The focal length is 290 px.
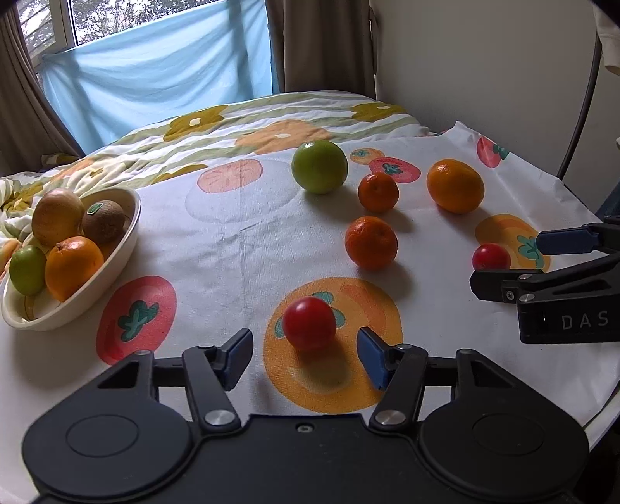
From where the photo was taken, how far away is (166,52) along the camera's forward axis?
1.041m

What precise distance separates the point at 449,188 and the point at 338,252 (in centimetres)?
12.1

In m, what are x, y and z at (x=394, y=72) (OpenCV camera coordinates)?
(0.416, -0.918, 1.075)

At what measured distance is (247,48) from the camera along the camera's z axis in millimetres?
1172

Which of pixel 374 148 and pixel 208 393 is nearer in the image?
pixel 208 393

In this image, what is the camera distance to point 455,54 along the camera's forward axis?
0.693 m

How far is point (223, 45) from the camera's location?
1.120 meters

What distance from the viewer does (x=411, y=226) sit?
0.786 feet

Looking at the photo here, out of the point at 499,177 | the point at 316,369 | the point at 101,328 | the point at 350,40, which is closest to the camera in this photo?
the point at 316,369

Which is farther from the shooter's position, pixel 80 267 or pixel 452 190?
pixel 452 190

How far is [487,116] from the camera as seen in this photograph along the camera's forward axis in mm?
700

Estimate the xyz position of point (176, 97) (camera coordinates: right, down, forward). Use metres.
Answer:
(-0.684, -0.916, 1.233)

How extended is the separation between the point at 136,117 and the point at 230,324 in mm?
1603

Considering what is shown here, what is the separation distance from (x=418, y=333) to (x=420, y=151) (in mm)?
272

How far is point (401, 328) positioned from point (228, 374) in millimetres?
117

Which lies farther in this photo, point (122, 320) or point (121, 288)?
point (121, 288)

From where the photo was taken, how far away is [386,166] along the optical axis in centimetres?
31.4

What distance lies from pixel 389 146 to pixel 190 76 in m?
1.381

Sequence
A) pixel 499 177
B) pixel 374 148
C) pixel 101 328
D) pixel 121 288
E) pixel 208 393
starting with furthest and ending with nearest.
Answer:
pixel 374 148 > pixel 499 177 > pixel 121 288 > pixel 101 328 > pixel 208 393

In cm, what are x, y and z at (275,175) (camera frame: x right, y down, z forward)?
(-3.4, -10.5, 31.3)

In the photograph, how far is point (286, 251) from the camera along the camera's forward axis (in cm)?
22.9

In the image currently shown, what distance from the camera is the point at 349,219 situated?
0.251 meters

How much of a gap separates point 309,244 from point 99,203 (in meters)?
0.220
